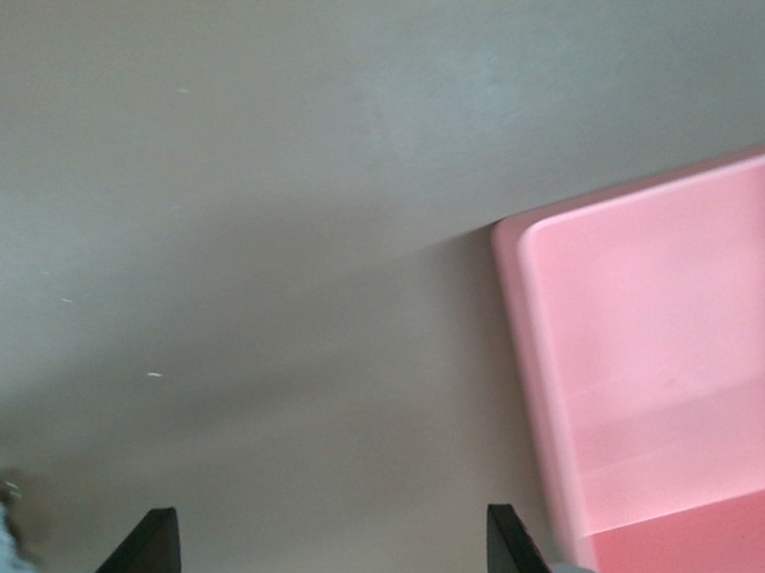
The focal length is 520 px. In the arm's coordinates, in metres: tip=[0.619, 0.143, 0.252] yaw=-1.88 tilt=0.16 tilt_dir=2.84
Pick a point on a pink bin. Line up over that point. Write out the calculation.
Pink bin: pixel (651, 289)
Where the gripper would land: (350, 314)
Gap right in the image ≈ 0.236 m
Gap up in the image ≈ 0.017 m
Image right, in the arm's axes = (cos(yaw), sin(yaw)) = (cos(-1.88), sin(-1.88)) = (-0.304, -0.953)
Image up, in the arm's axes = (-sin(yaw), cos(yaw)) = (0.953, -0.304)
Move = gap right × image right + gap up × image up = 0.236 × (-0.304, -0.953) + 0.017 × (0.953, -0.304) = (-0.056, -0.230) m
New position = tip + move = (0.619, 0.143) + (-0.056, -0.230) = (0.563, -0.087) m
Distance to move = √((-0.056)² + (-0.230)²) = 0.237 m
Already lined up (within 0.02 m)? 0.237 ≥ 0.02, so no
